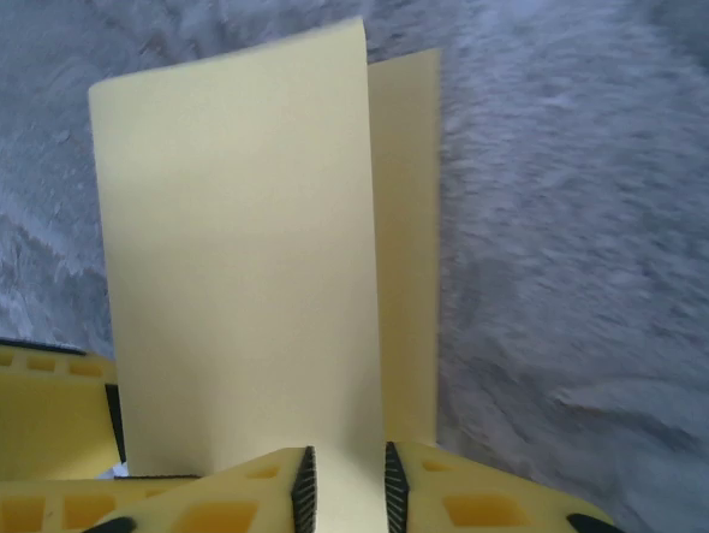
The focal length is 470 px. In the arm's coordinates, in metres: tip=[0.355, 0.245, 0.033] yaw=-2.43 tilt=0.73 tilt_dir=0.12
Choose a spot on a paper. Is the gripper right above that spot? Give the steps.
Paper: at (232, 159)
Where the gripper would land: (371, 454)
Offset right in the image ≈ -0.026 m
Offset up in the image ≈ 0.063 m
Image right, in the arm's axes = (cos(yaw), sin(yaw)) = (cos(-2.43), sin(-2.43)) = (-0.757, -0.653)
Image up, in the arm's axes = (-sin(yaw), cos(yaw)) = (0.653, -0.757)
Move = offset right × image right + offset up × image up = -0.026 × (-0.757, -0.653) + 0.063 × (0.653, -0.757) = (0.061, -0.031) m
New position = tip + move = (0.355, 0.245) + (0.061, -0.031) = (0.416, 0.214) m
Distance to move = √(0.061² + (-0.031)²) = 0.068 m
Lined up (within 0.02 m)? 0.068 ≥ 0.02, so no
